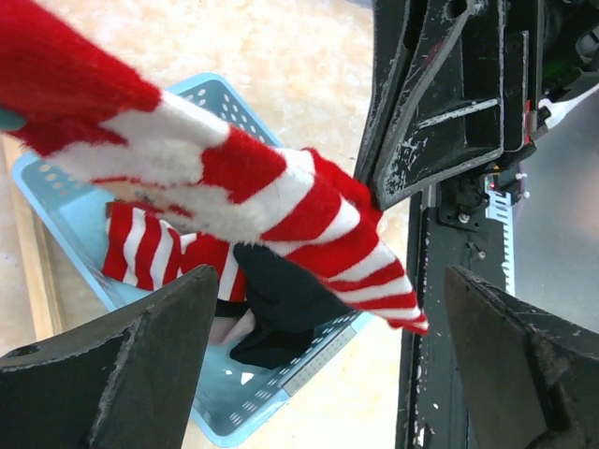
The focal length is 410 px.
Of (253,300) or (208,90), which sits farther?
(208,90)

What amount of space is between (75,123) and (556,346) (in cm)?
9.5

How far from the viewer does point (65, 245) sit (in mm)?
336

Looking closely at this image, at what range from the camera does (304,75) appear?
55.7cm

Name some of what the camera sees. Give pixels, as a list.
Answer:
- perforated basket (65, 224)

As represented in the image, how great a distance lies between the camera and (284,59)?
559mm

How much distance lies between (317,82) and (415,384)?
40.5cm

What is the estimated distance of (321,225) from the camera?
0.11 metres

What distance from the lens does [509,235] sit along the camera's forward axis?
0.53 meters

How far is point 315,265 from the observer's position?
0.13m

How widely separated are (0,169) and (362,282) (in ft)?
1.43

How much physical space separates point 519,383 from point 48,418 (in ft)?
0.30

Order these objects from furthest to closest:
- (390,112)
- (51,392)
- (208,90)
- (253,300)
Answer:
(208,90) > (253,300) > (390,112) > (51,392)

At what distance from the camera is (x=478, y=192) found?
1.746 ft

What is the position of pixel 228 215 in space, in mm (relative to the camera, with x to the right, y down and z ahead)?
(-16, -2, 96)

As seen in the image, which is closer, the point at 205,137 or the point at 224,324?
the point at 205,137

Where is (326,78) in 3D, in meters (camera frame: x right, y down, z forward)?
(0.038, -0.205, 0.564)

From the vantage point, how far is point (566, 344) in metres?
0.07
